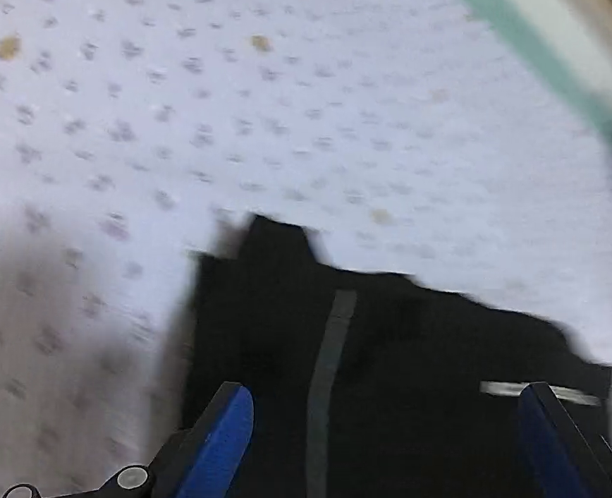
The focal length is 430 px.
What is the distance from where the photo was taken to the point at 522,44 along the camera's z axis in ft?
2.140

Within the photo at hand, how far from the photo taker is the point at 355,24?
44.6 centimetres

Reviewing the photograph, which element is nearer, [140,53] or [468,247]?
[140,53]

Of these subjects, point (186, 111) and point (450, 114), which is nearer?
point (186, 111)

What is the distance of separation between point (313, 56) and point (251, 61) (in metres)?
0.074

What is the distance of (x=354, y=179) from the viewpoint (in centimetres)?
37.8

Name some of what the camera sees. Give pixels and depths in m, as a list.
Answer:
- pale flowered bedspread (116, 70): 0.279 m

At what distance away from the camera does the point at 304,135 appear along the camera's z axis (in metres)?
0.363

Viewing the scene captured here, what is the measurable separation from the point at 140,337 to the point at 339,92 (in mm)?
290

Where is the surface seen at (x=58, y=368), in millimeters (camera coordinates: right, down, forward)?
(-140, 62, 207)

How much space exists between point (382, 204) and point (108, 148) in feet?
0.779

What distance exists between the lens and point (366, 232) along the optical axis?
1.194ft

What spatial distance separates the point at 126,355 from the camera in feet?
0.757

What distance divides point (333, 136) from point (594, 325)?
497mm

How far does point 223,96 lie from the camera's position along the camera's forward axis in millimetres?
327

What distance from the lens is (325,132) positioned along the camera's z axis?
0.378 metres

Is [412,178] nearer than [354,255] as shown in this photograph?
No

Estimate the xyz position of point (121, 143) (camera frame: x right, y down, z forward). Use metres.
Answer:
(-0.127, -0.070, 0.270)
